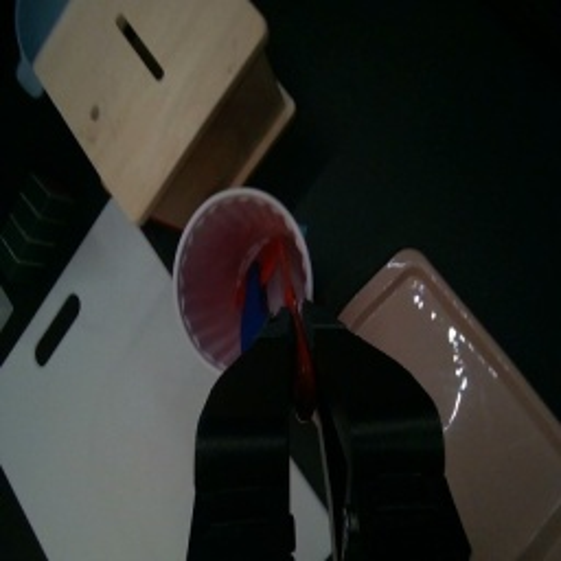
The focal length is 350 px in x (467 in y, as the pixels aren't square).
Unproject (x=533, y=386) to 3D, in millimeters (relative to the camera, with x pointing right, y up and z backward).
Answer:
(209, -65, -280)

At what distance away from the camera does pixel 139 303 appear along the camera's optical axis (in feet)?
1.24

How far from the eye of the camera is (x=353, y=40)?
1.098ft

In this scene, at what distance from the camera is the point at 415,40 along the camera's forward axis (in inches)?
12.56

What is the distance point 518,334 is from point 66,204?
473 mm

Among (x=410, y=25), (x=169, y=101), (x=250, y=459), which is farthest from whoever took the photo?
(x=410, y=25)

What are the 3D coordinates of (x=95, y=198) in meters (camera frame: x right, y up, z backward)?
(-0.216, 0.073, -0.400)

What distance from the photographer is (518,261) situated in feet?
0.94

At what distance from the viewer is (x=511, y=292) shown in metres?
0.29

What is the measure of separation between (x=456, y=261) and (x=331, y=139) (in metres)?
0.14

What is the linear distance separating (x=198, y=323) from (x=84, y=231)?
0.759 ft

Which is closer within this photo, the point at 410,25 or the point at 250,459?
the point at 250,459

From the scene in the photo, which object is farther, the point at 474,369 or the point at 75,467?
the point at 75,467

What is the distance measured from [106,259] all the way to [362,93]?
1.011ft

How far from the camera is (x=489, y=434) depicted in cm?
28.3

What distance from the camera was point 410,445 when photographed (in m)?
0.07

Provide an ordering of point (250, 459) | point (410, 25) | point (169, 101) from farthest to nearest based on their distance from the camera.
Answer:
point (410, 25) > point (169, 101) > point (250, 459)

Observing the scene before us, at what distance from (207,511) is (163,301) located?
321 millimetres

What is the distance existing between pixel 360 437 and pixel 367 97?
30.8cm

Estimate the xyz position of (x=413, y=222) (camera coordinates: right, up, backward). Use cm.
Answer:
(12.1, 4.0, -31.2)

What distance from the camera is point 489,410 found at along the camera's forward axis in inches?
11.20

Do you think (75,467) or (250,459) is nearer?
(250,459)

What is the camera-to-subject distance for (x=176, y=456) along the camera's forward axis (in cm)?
35.3
